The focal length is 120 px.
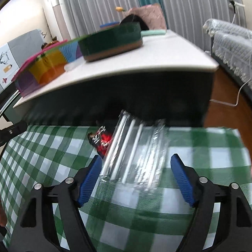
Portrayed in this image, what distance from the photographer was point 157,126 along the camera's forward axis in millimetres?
168

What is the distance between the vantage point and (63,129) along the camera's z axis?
0.811 ft

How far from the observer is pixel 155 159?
0.144 m

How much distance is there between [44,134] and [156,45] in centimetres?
34.3

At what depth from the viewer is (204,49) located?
4.172ft

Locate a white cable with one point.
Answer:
(228, 104)

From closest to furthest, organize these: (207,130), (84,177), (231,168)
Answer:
(84,177) < (231,168) < (207,130)

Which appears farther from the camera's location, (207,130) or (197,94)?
(207,130)

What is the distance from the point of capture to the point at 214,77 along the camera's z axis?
0.100 meters

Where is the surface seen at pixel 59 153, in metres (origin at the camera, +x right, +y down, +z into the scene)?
(-0.131, 0.052, 0.205)

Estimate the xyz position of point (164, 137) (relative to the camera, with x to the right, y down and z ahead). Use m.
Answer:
(0.053, 0.016, 0.159)

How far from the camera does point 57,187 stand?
0.220ft

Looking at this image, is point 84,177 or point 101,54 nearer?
point 84,177

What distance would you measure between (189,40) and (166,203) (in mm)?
2037

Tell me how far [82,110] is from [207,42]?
6.716ft

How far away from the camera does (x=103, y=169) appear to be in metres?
0.139

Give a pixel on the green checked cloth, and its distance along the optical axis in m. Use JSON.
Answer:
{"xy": [151, 209], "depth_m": 0.107}

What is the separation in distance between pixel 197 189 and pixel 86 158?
16.4 centimetres

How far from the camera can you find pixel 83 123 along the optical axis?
0.227 metres
